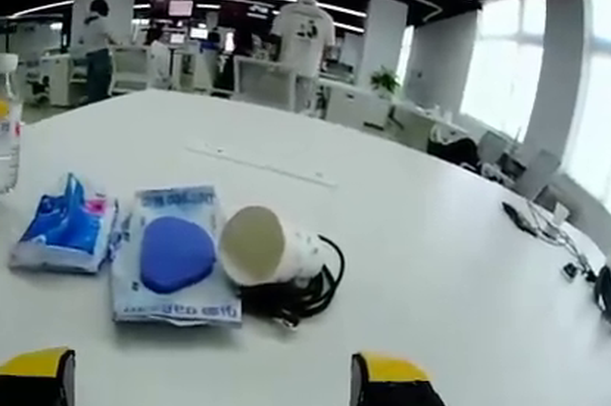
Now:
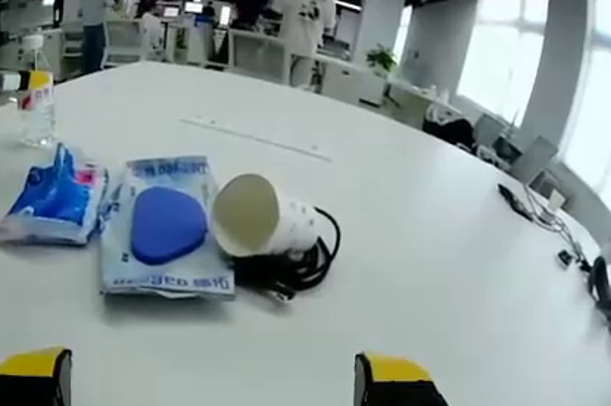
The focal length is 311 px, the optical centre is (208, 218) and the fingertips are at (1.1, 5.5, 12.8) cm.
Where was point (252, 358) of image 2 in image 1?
[258, 383]
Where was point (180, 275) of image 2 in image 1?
[189, 304]
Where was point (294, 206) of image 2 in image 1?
[300, 236]
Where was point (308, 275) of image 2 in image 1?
[313, 303]
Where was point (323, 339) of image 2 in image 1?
[327, 364]
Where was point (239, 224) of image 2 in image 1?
[246, 253]
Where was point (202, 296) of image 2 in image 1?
[210, 324]
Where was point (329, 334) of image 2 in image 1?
[333, 359]
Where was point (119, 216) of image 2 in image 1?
[129, 246]
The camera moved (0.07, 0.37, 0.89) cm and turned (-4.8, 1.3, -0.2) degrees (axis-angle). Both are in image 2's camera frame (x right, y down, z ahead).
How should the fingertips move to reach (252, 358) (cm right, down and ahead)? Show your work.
Same point in image 1: (258, 383)
Lens distortion: too large to triangulate
Depth ≈ 20.8 cm
Right of the camera ≈ 3.2 cm
Down from the camera ≈ 10.1 cm
Offset = (right, down, depth) - fingertips = (3.2, 10.1, 20.8) - (1.1, 5.5, 12.8) = (2.1, 4.6, 8.0) cm
Between the fingers? no
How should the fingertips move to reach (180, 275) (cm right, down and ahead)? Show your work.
Same point in image 1: (189, 304)
Lens distortion: small
Without the rotation = (189, 304) rotated by (4.8, -1.3, 0.2) degrees = (182, 277)
Shift in x = 182 - 180 = 2 px, too small to triangulate
Depth ≈ 24.7 cm
Right of the camera = (x - centre x) · depth / focal length = (180 - 208) · 24.7 / 311 = -2.2 cm
Down from the camera = (y - centre y) · depth / focal length = (275 - 218) · 24.7 / 311 = 4.5 cm
Offset = (right, down, depth) - fingertips = (-2.2, 4.5, 24.7) - (1.1, 5.5, 12.8) = (-3.3, -1.0, 11.9) cm
Between the fingers? no
